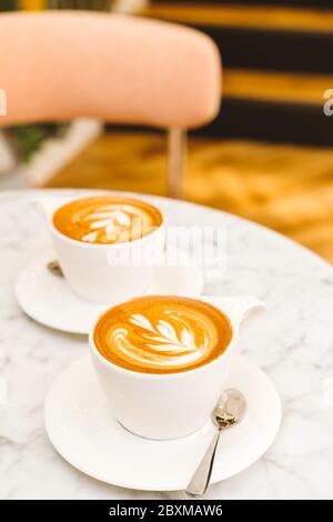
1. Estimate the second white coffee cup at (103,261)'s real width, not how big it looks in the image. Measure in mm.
86 millimeters
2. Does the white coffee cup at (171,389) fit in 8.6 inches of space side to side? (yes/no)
yes
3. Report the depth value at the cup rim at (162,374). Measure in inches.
27.3 inches
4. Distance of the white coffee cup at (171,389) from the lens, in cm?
69.6 centimeters
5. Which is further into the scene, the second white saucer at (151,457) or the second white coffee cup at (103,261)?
the second white coffee cup
